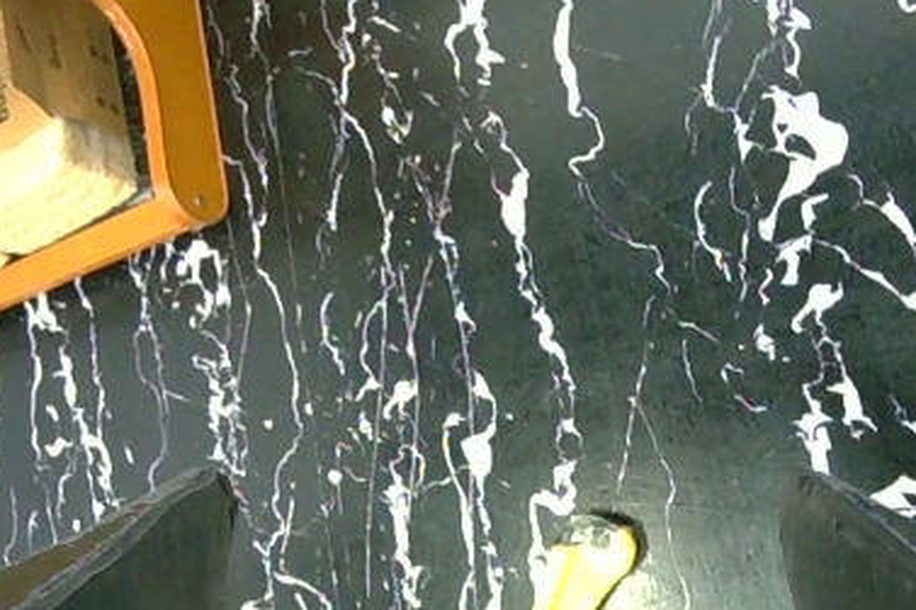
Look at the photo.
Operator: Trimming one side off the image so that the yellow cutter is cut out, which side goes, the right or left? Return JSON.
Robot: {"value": "right"}
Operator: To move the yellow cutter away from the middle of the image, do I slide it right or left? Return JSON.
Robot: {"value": "right"}
